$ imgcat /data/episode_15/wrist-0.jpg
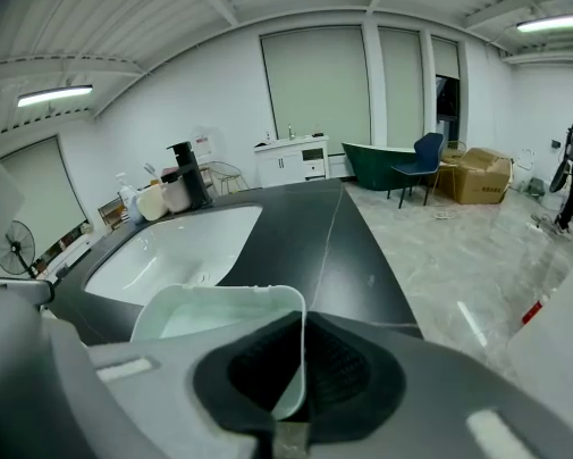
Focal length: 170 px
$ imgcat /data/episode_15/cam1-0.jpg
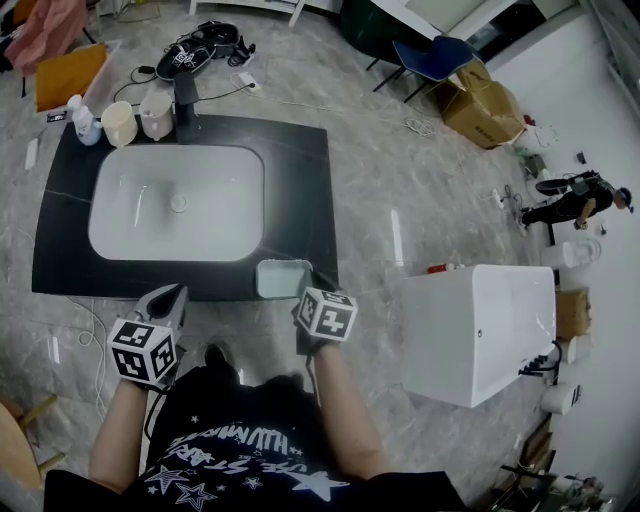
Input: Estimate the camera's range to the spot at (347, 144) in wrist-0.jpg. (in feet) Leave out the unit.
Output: 6.7
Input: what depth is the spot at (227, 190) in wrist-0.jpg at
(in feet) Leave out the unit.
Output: 9.4
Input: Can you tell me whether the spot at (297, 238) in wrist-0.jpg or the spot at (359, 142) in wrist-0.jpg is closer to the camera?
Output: spot at (297, 238) in wrist-0.jpg
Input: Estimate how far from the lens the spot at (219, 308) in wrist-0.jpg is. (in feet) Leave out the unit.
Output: 0.4
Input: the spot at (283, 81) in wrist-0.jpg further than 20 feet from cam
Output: No.
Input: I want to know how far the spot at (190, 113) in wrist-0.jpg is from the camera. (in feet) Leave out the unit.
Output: 8.0
